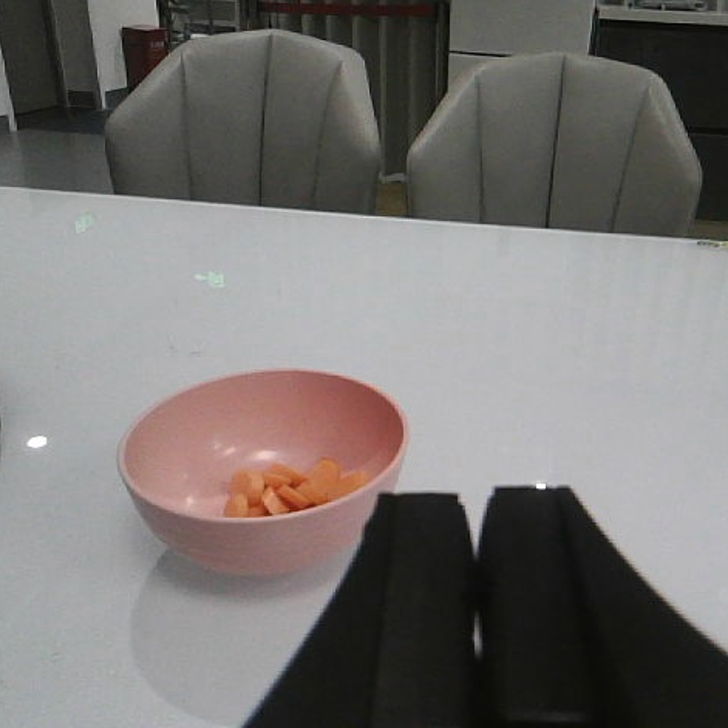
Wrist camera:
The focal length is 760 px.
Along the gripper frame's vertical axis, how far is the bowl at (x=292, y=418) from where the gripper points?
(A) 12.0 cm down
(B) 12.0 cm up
(A) 12.0 cm down
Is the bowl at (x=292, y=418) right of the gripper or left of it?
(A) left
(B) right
(A) left
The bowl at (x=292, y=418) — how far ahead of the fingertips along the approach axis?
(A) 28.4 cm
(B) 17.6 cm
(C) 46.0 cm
(A) 28.4 cm
